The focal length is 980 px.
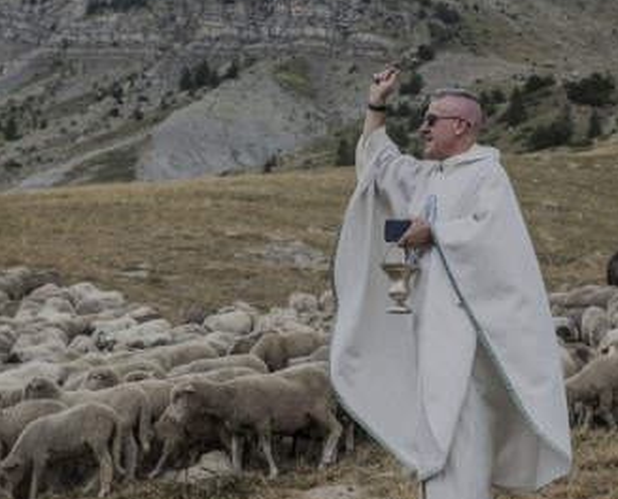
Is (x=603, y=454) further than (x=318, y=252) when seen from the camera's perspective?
No

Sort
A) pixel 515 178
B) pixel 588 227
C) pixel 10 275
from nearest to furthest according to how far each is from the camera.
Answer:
pixel 10 275 → pixel 588 227 → pixel 515 178

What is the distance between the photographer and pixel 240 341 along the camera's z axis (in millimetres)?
12751

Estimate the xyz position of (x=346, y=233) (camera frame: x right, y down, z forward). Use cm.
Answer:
(23, -10, 598)

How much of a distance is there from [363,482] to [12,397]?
152 inches

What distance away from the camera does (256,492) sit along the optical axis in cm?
820

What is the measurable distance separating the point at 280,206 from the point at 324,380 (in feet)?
76.1

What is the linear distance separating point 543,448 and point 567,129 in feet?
221

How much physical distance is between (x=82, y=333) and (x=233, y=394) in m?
7.35

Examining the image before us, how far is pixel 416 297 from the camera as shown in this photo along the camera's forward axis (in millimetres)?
5604

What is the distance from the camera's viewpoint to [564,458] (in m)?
5.19

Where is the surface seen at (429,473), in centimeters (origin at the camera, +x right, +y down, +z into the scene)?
(64, 118, 514)

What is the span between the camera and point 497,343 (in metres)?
5.17

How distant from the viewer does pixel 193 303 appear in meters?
20.1

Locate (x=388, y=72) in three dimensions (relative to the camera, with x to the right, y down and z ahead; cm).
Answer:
(47, -104, 579)

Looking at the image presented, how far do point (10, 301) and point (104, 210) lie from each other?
35.9 ft

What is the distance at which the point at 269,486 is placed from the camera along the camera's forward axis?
835 cm

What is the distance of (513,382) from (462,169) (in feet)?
4.26

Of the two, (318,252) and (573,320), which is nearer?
(573,320)

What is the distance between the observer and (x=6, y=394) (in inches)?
393

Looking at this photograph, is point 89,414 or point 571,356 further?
point 571,356

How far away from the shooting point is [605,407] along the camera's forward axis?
373 inches

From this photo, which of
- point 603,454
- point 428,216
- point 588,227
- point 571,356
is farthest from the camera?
point 588,227
